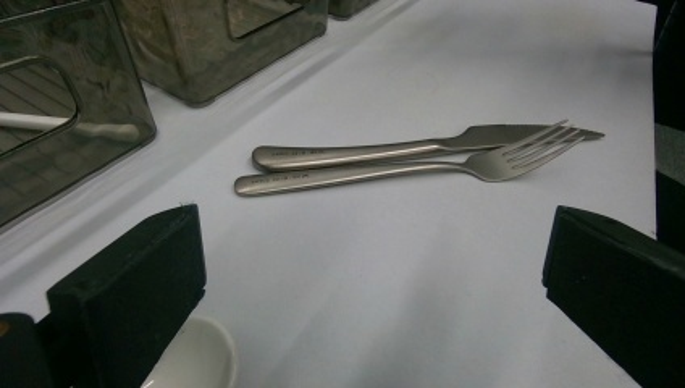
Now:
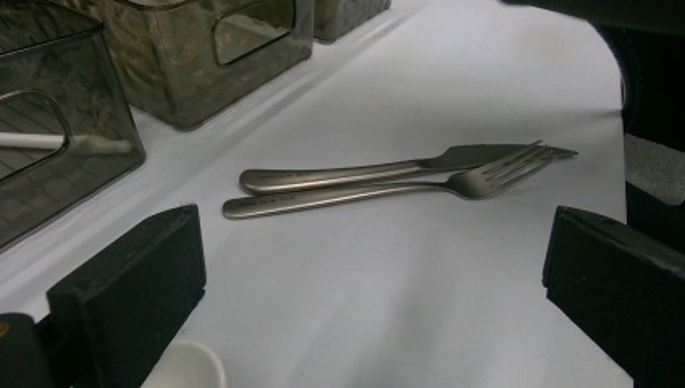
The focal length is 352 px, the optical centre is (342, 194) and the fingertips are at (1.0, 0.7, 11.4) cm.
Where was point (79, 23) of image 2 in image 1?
out of view
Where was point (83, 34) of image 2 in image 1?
[93, 1]
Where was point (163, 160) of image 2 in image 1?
[175, 136]
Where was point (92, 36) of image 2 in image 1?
[102, 2]
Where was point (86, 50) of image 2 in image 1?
[96, 19]
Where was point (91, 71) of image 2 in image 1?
[102, 42]
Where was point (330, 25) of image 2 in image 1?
[345, 1]
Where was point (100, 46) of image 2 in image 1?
[111, 15]
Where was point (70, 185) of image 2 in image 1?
[81, 158]
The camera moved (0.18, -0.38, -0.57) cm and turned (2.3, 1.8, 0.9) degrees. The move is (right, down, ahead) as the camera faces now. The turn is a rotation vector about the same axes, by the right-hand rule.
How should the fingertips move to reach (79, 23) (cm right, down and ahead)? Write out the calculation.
Match in image 1: out of view, so can't triangulate
Depth ≈ 16.5 cm
Right of the camera ≈ -12.5 cm
Down from the camera ≈ -8.1 cm
From the fingertips = (right, down, depth) - fingertips = (-12.5, -8.1, 16.5) - (1.0, 0.7, 11.4) = (-13.5, -8.8, 5.1) cm
Between the fingers? no
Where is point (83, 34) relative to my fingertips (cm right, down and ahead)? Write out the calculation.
Match in image 1: (93, 1)
Lens distortion: small
Corrected for the turn = (93, 1) rotated by (-2.3, -1.8, -0.9) degrees = (79, 19)
Shift in y = 19 - 34 = -15 px
Pixels from centre = 19 - 194 = -175 px
Depth = (focal length · move down - pixels from centre · move ahead) / shift = (352 · (-0.38) - (-175) · (-0.57)) / (-15) = (-133.76 - 99.75) / (-15) = -233.51 / (-15) = 15.6 cm
Right of the camera ≈ -11.6 cm
Down from the camera ≈ -7.2 cm
From the fingertips = (right, down, depth) - fingertips = (-11.6, -7.2, 15.6) - (1.0, 0.7, 11.4) = (-12.6, -7.9, 4.2) cm
Between the fingers? no
